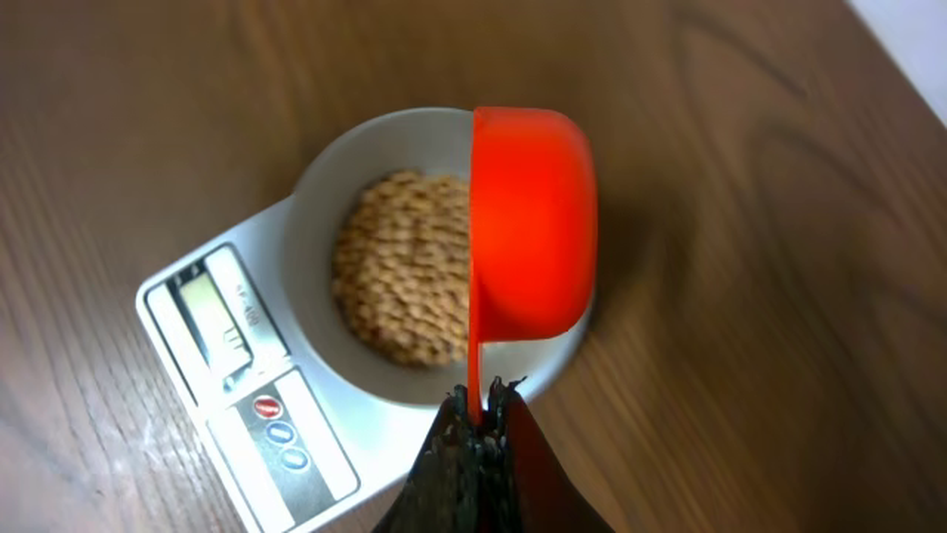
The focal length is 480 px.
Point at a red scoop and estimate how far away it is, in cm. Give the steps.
Pixel: (534, 208)
Edge pixels: (470, 265), (593, 266)
Size in pixels = √((593 - 470)² + (266 - 265)²) = 123 px
True size ≈ 2.7 cm
Distance from the camera = focal length · true size / size in pixels = 480 · 2.7 / 123 = 10.5 cm
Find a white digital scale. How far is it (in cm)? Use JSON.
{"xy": [311, 441], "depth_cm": 23.6}
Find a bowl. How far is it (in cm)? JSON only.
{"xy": [416, 138], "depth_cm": 20.7}
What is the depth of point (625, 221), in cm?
27.9
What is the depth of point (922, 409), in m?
0.27
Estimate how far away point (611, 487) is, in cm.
25.7
